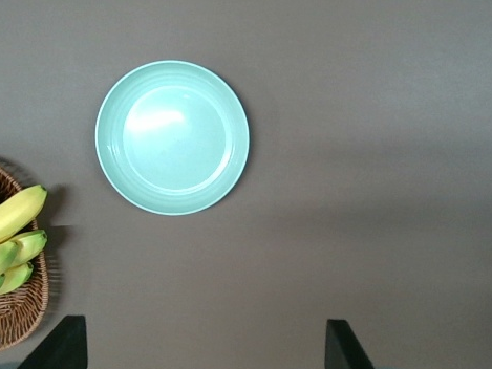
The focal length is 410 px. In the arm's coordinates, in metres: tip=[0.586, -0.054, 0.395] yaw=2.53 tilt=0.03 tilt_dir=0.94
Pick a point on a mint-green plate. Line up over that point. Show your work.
Mint-green plate: pixel (172, 126)
Where the gripper would land: (226, 200)
Offset right in the picture ≈ -0.069 m
Offset up in the picture ≈ 0.102 m
Picture right, in the arm's axes = (cos(yaw), sin(yaw)) = (cos(2.53), sin(2.53)) = (-0.819, 0.574)
Picture up, in the arm's axes = (-sin(yaw), cos(yaw)) = (-0.574, -0.819)
Move = offset right × picture right + offset up × picture up = -0.069 × (-0.819, 0.574) + 0.102 × (-0.574, -0.819) = (-0.002, -0.123) m
Target = tip + move = (0.586, -0.054) + (-0.002, -0.123) = (0.584, -0.177) m
Distance to move = √((-0.002)² + (-0.123)²) = 0.123 m
Already lined up (within 0.02 m)? 0.123 ≥ 0.02, so no
